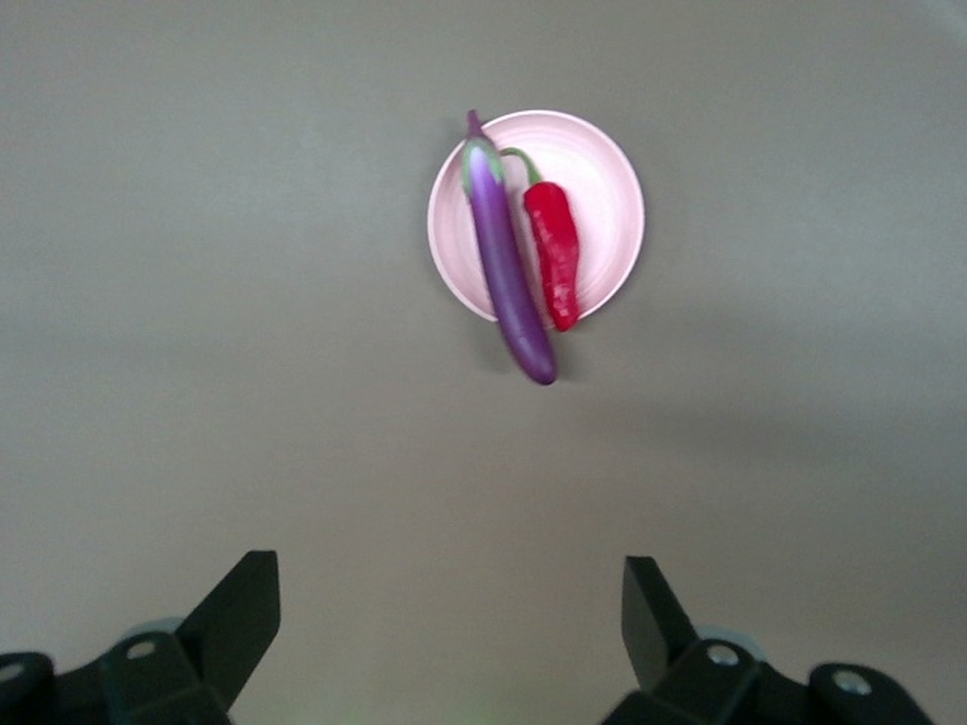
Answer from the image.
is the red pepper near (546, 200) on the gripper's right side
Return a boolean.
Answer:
True
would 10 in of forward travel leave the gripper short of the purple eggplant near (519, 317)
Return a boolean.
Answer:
True
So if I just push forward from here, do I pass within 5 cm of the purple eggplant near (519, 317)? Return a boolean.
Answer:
False
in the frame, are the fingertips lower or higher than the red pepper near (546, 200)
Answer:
Lower.
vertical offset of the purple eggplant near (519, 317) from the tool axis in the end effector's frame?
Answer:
76 mm up.
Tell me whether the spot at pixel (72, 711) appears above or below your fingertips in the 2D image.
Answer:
Below.
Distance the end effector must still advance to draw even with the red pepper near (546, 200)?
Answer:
381 mm.
